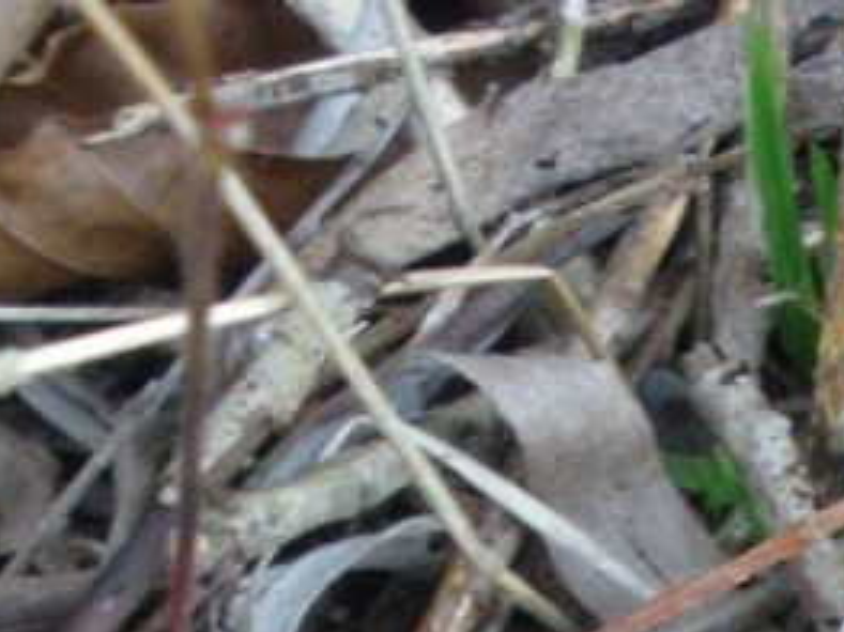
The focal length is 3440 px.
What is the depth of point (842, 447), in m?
0.321
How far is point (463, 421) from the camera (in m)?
0.326
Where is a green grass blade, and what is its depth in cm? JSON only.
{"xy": [778, 194], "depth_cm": 32.0}
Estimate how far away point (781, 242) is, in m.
0.322
